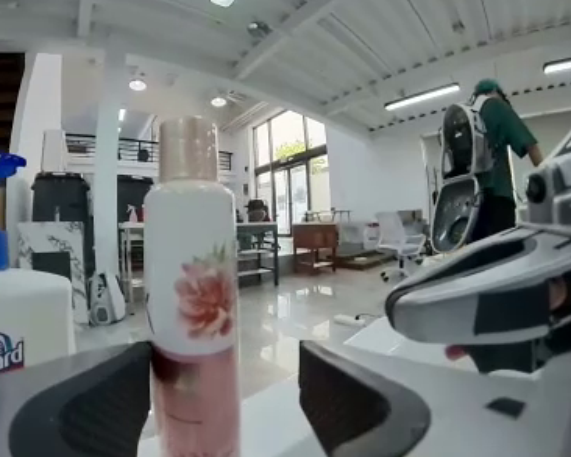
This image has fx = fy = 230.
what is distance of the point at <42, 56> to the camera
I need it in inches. 57.9 inches.
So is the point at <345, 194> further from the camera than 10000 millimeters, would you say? No.
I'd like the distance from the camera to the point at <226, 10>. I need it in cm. 189.3 centimeters.
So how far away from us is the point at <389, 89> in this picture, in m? 3.458 meters.
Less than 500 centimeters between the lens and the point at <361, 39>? Yes.
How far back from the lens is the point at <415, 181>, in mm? 5119 millimeters.
